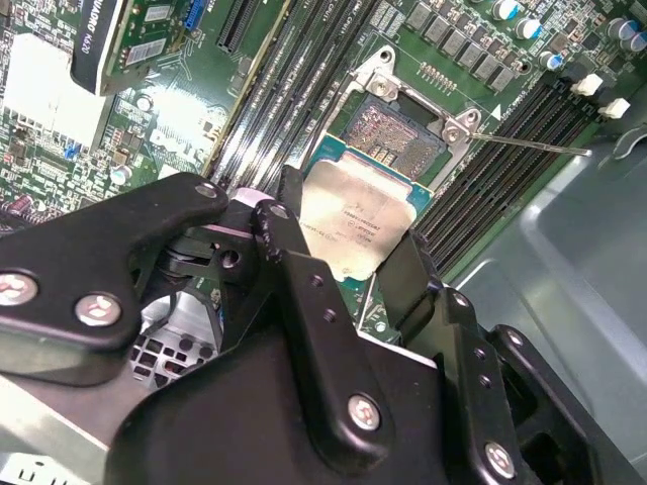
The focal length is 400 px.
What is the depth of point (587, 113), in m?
0.199
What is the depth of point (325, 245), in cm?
15.0
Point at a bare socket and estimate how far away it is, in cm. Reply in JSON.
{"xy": [399, 132], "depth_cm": 21.2}
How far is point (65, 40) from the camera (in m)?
0.191
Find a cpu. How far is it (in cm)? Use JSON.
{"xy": [359, 227], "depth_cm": 14.7}
